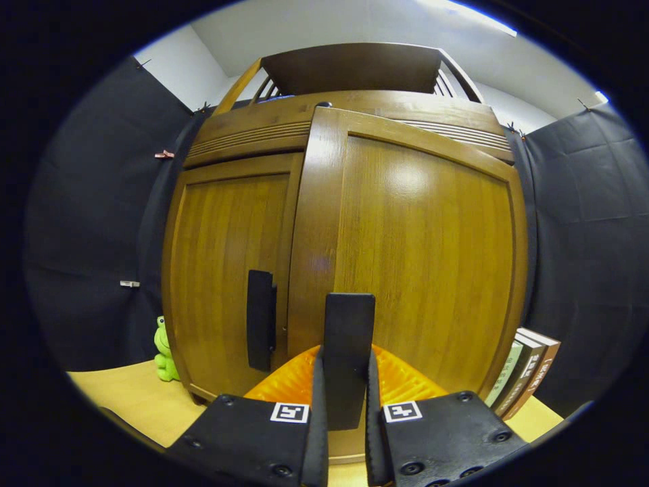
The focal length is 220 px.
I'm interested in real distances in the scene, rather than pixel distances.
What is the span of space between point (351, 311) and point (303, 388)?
0.194 ft

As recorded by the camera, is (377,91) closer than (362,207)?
No

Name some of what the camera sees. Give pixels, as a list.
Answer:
- green plush frog (163,350)

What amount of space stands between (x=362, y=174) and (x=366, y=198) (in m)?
0.027

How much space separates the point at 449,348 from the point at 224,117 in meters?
0.565

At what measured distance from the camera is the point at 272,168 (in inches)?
11.19

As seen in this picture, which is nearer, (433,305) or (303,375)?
(303,375)

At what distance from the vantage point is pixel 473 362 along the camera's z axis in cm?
17.2

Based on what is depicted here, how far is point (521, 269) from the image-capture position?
0.180 meters

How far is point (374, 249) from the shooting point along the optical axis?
0.602 ft

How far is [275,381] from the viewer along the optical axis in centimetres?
8.7

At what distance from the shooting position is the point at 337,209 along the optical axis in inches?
7.09

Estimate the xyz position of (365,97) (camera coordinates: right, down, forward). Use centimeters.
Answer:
(6.0, -27.3, 27.6)

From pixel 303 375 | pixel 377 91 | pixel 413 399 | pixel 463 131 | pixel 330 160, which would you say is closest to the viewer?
pixel 413 399

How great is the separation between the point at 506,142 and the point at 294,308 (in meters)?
0.378

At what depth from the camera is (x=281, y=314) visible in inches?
10.17

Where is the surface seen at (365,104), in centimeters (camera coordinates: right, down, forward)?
(5.8, -25.0, 27.2)

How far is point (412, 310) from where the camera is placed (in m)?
0.176
